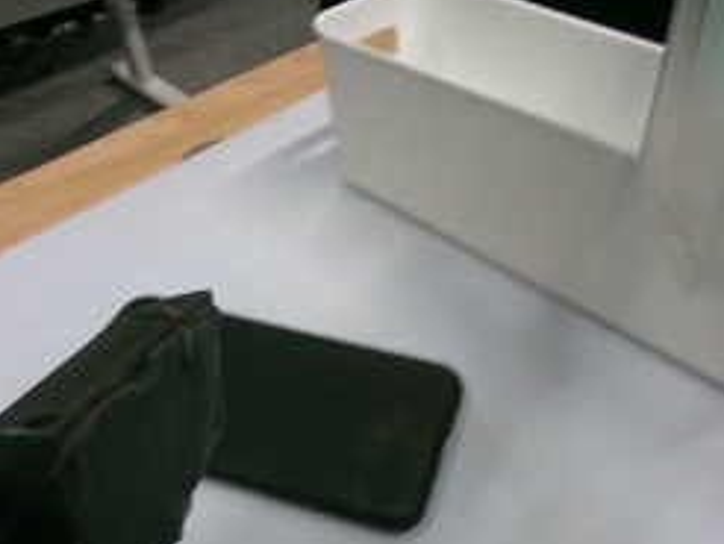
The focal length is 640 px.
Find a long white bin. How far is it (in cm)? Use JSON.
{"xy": [492, 116], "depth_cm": 27.1}
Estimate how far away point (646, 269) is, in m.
0.266
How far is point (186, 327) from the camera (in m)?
0.084
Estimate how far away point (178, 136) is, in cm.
45.7
